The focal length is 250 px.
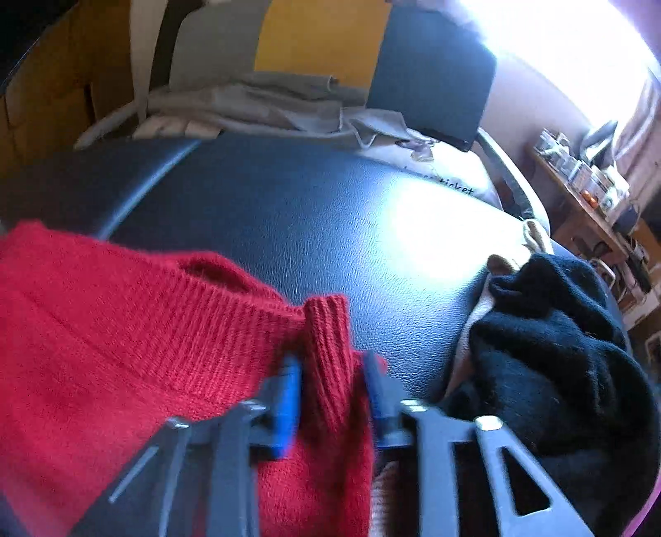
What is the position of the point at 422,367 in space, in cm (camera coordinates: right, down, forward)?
(6.4, 5.4, 16.3)

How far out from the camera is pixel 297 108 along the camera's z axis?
54.0cm

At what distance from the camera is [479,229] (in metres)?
0.265

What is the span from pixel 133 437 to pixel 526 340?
0.699 feet

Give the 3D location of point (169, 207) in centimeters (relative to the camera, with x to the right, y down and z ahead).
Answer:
(-16.2, -8.2, 21.0)

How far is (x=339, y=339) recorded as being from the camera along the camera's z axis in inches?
4.67

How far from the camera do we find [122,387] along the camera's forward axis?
102mm

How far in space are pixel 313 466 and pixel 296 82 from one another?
2.539 ft

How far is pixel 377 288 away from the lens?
19.3cm

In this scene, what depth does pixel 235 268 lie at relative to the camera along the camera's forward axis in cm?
16.2

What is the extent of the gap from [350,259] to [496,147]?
72.6 centimetres

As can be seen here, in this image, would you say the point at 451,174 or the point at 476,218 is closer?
the point at 476,218

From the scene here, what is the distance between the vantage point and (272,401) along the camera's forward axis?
7.7cm

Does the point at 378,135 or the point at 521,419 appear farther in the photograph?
the point at 378,135

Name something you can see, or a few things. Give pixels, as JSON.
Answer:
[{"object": "crumpled black garment", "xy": [549, 343]}, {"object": "beige cloth", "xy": [479, 313]}]

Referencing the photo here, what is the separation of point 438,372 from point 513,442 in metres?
0.116

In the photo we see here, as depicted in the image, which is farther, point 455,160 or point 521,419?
point 455,160

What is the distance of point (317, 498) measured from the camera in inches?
3.53
